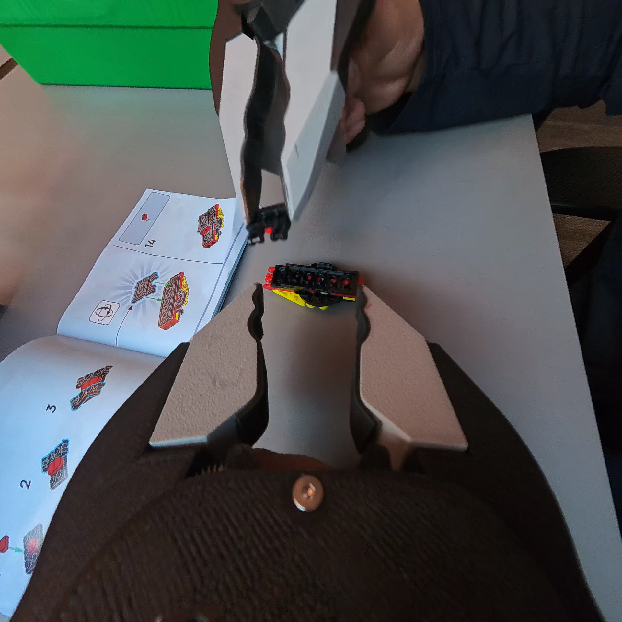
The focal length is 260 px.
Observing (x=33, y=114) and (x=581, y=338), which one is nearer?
(x=581, y=338)

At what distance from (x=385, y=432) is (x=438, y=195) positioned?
0.688ft

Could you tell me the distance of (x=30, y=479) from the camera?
0.13m

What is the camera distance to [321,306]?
0.556ft

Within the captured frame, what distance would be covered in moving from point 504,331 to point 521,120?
222 millimetres

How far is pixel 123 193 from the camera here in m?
0.23

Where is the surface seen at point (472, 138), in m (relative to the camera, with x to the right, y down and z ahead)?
(0.148, -0.157, 0.238)

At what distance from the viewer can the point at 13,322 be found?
0.591ft

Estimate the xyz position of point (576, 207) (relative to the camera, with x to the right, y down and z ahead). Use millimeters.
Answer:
(264, -103, 259)

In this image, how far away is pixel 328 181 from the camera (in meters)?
0.22

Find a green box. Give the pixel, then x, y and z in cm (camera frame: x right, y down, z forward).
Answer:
(101,43), at (-20.3, -25.8, 25.2)

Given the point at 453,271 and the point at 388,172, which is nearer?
the point at 453,271

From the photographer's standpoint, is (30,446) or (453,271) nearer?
(30,446)

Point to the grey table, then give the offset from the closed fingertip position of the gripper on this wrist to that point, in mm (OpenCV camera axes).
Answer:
(437, 235), offset (96, -42, 45)

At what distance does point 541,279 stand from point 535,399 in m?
0.08

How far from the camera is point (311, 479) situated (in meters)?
0.05

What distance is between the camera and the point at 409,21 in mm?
162

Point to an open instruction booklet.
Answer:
[151, 269]

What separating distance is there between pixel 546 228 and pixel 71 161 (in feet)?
1.35

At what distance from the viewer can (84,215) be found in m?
0.22
